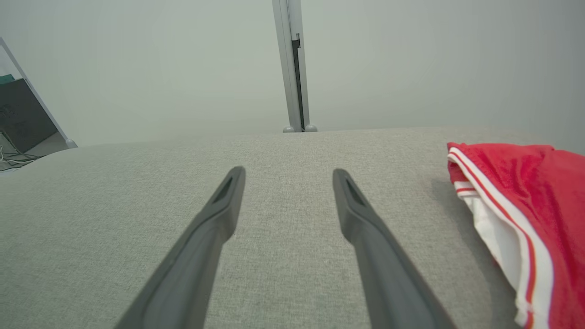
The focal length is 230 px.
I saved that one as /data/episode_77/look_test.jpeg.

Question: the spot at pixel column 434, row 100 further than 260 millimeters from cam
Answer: yes

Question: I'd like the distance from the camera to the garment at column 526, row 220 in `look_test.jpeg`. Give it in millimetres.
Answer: 146 millimeters

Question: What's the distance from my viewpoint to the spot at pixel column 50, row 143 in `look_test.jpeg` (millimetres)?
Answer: 1588 millimeters

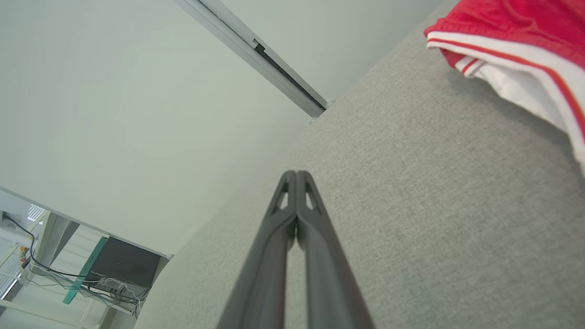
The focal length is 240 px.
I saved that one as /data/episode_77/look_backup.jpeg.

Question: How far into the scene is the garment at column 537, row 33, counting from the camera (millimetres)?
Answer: 119 millimeters

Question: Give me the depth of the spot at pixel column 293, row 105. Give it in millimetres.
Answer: 696 millimeters

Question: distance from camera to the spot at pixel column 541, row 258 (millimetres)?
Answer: 109 millimeters

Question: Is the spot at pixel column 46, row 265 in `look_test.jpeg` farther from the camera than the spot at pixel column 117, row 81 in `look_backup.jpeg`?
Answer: no

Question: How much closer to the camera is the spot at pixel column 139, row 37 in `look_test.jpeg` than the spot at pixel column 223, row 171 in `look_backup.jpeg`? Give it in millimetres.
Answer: 197 millimeters

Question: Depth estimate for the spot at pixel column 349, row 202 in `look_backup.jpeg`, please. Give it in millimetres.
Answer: 225 millimeters

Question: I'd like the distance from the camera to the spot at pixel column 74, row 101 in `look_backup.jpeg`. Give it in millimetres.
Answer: 692 millimeters

